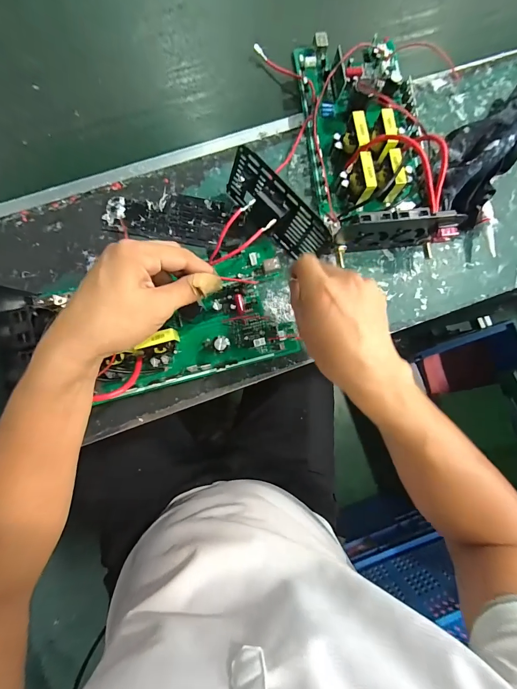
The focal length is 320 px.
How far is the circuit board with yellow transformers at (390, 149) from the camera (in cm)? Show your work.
Opposite edges: (325, 33), (384, 249)
Physical size ≈ 25.3 cm
Size in the image = sqrt((384 - 325)^2 + (249 - 33)^2) = 224 px
Distance from the camera = focal length * physical size / size in the image = 320 * 25.3 / 224 = 36.1 cm
